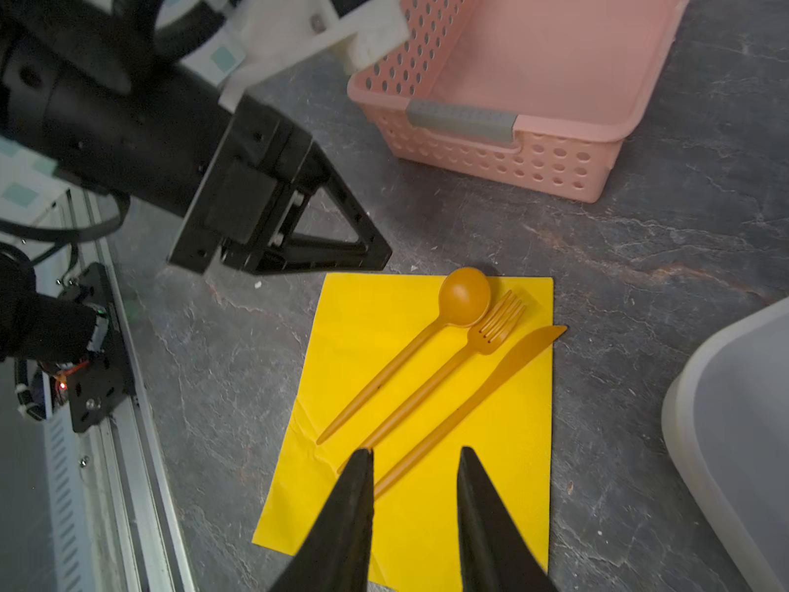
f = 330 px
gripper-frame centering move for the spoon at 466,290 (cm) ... right by 4.2 / down by 2.8
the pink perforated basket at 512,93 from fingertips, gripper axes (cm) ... right by 9.8 / up by 9.6 / forward by 29.4
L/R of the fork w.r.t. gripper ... right
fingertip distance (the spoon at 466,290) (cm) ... 16.4
